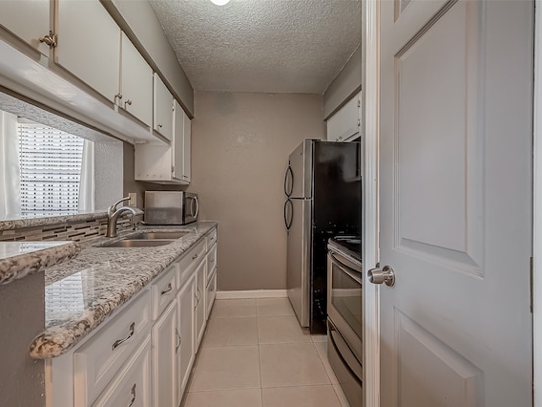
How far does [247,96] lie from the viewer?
3.34 metres

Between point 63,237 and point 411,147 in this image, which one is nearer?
point 411,147

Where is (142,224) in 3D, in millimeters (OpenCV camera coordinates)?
(-1206, 201, 2512)

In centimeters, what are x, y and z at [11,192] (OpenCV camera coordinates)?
(-177, -8, 180)

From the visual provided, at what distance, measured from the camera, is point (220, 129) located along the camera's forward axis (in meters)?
3.31

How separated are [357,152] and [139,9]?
1.95 m

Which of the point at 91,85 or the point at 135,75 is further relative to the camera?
the point at 135,75

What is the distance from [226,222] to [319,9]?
2.30m

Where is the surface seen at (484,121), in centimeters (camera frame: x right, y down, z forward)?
(44, -17, 58)

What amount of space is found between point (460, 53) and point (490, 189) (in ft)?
1.06

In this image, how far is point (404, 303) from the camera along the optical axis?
85 cm

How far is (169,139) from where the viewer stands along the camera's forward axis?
2360 millimetres

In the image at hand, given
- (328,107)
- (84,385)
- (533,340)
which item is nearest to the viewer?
(533,340)

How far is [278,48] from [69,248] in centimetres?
247

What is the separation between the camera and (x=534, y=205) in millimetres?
480

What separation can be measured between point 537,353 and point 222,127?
325 cm

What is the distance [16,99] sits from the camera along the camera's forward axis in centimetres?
117

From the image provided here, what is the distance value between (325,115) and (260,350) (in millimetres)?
2623

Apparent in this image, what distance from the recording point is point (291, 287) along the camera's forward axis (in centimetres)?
302

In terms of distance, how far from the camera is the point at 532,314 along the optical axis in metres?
0.48

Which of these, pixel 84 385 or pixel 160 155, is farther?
pixel 160 155

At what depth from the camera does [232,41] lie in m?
2.30

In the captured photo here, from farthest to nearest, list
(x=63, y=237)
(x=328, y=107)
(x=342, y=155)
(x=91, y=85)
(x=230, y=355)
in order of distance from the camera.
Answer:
(x=328, y=107) > (x=342, y=155) > (x=230, y=355) > (x=63, y=237) > (x=91, y=85)
